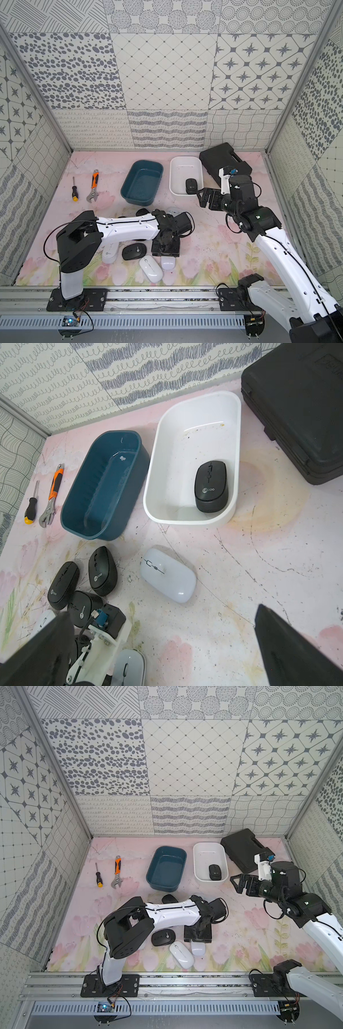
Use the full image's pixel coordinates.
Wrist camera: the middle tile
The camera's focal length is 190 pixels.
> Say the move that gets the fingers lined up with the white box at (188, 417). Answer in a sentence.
Translate 51 millimetres right and 70 millimetres up.
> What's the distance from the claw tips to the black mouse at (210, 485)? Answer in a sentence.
The fingertips are 276 millimetres from the black mouse at (210, 485).
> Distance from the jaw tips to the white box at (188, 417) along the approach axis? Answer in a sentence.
The white box at (188, 417) is 391 millimetres ahead.
